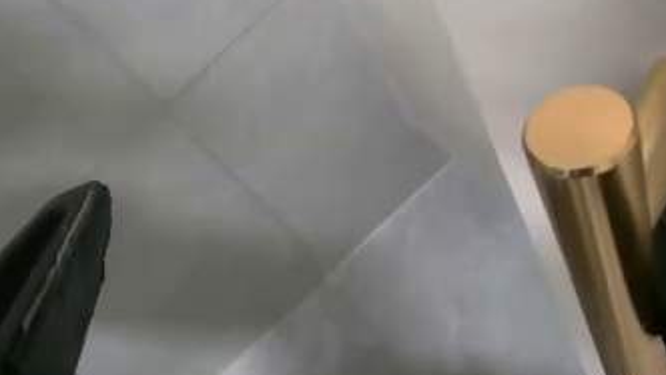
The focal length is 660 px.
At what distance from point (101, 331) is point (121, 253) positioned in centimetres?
13.2

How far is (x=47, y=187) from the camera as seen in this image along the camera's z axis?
2.330 ft

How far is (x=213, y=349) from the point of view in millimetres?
992

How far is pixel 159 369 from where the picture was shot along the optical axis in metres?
0.957

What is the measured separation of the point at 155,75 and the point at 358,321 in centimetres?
45.8

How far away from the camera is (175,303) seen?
904 mm

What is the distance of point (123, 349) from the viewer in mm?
904

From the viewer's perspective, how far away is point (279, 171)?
0.841m

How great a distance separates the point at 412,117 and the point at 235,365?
1.599ft

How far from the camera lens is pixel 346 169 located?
2.850 ft

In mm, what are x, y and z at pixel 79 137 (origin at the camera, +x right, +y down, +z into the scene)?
(-271, -53, 698)

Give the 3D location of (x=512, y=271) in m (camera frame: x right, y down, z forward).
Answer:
(0.225, 0.107, 0.827)

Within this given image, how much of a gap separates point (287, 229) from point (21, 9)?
1.467ft

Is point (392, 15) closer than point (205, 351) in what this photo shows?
Yes

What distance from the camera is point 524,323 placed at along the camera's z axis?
2.594 feet

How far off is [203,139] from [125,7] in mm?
186

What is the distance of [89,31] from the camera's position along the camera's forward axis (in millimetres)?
630

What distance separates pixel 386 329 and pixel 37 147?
0.505m

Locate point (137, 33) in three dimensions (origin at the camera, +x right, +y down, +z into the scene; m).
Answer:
(-0.193, -0.152, 0.653)
